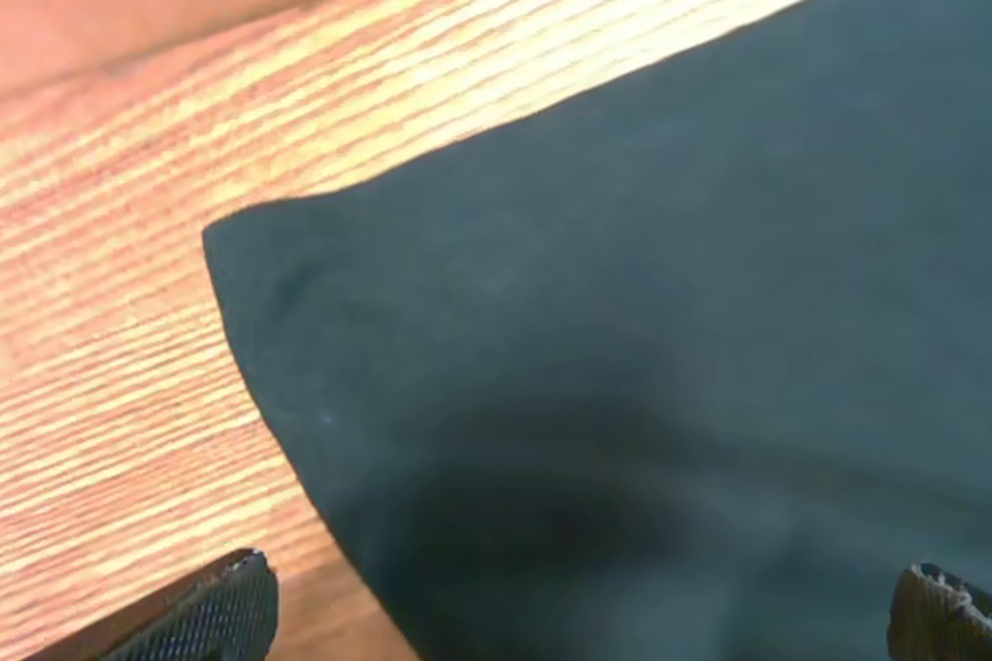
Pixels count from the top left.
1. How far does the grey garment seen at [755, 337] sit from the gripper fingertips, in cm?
9.6 cm in a straight line.
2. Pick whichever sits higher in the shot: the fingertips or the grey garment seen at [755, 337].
The grey garment seen at [755, 337] is higher in the shot.
